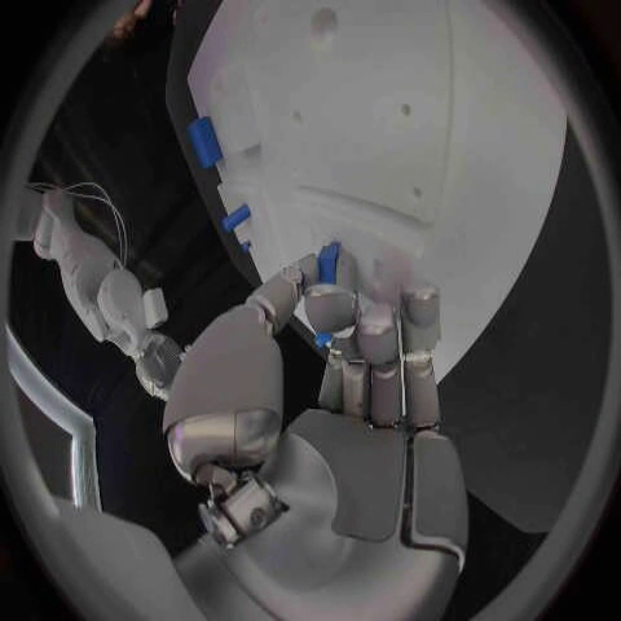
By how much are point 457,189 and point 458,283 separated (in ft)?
0.144

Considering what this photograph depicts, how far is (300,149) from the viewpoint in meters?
0.101

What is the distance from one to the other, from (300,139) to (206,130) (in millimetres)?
185

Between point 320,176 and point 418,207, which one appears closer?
point 418,207

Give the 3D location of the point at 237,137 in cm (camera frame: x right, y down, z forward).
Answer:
(-6.6, -12.0, 11.7)

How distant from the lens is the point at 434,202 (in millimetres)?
64

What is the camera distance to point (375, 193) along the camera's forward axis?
0.278 ft

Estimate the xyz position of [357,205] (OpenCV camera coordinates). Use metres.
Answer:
(0.028, -0.054, 0.103)

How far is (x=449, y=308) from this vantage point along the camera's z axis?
9.5 centimetres

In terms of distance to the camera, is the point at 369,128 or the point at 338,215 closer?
the point at 369,128

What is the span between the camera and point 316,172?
104 mm

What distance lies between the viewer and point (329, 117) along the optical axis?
0.242 ft

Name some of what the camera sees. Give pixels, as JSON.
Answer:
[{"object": "small blue peg", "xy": [326, 263]}]

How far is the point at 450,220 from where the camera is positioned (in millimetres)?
68

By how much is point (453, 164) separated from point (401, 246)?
0.047 m

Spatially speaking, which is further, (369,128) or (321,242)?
(321,242)

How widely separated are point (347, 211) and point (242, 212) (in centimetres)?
15.1

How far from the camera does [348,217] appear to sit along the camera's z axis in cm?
11.3
